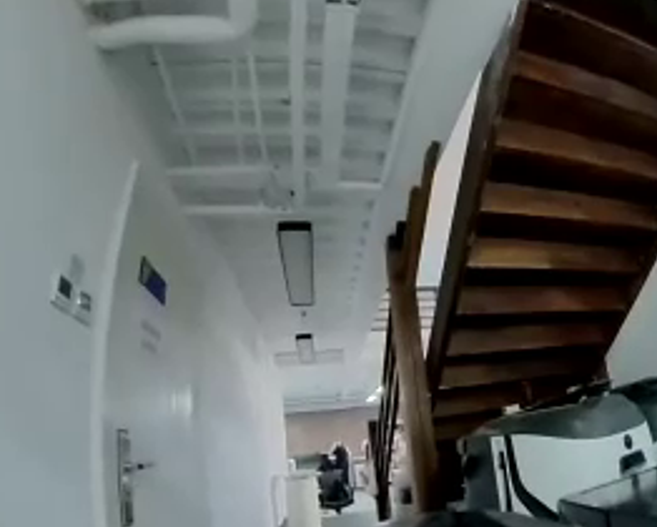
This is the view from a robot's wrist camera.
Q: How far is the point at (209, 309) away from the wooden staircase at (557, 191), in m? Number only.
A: 2.263
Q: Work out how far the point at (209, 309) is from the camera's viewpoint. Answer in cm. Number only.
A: 266.0
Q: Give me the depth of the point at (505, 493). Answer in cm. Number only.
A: 103.2
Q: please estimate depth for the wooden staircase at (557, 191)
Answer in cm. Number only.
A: 158.0
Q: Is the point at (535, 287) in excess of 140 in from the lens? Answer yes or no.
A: no
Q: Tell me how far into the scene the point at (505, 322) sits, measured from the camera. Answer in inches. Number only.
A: 79.7
